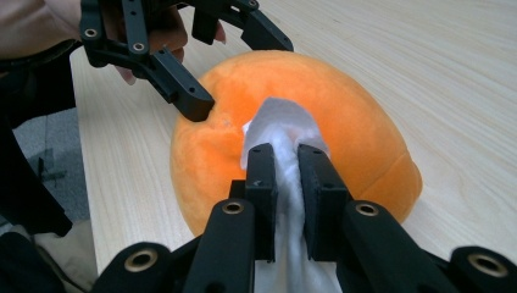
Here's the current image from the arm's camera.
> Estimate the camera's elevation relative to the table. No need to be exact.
18 cm
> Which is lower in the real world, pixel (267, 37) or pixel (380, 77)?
pixel (380, 77)
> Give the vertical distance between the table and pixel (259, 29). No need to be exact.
9 cm
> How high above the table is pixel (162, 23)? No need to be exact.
10 cm
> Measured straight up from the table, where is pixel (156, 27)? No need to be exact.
10 cm
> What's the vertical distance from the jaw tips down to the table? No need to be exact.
9 cm
